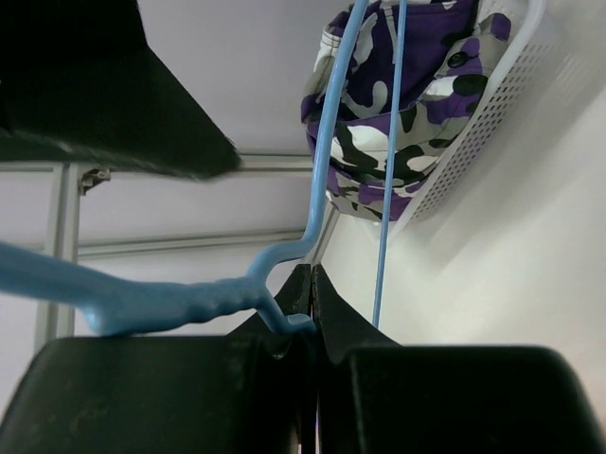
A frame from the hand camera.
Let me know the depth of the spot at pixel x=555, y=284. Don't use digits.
forty centimetres
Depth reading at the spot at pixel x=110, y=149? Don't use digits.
ten centimetres
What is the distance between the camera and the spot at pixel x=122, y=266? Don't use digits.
eighty-one centimetres
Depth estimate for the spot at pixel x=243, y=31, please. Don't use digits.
fifty-six centimetres
